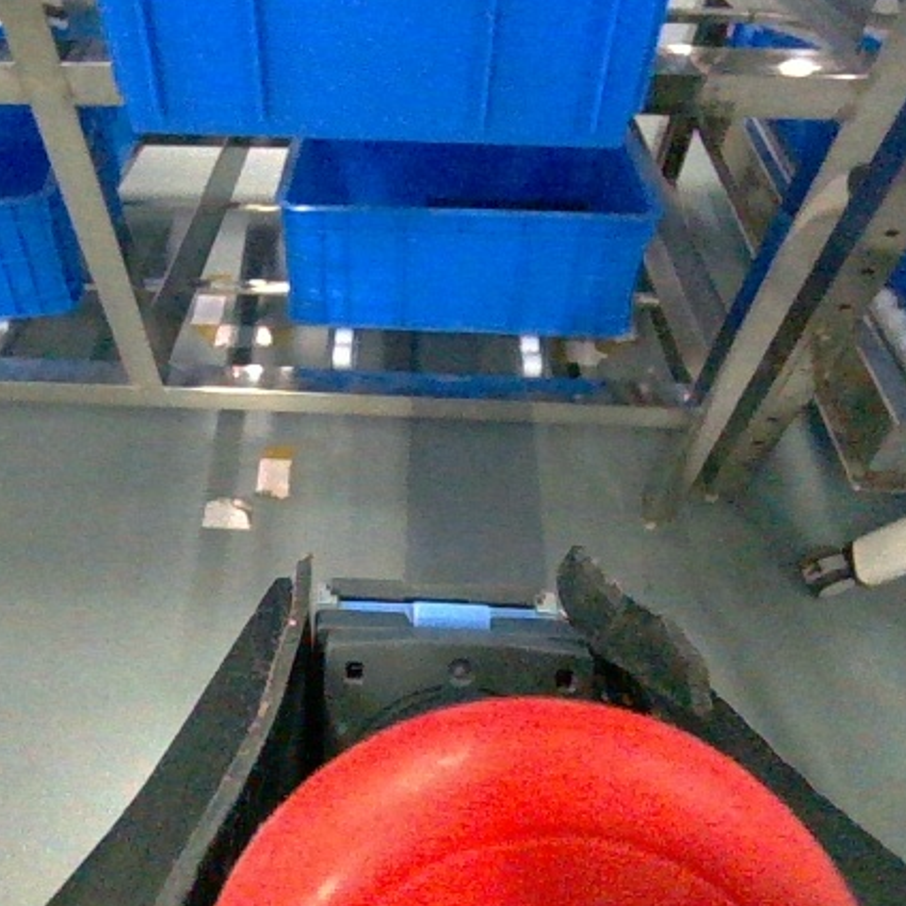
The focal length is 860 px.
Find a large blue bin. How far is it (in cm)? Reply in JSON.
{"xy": [337, 13], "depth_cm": 49.6}
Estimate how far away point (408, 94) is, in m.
0.526
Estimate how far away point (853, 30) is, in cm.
75.4
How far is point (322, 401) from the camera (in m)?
1.014
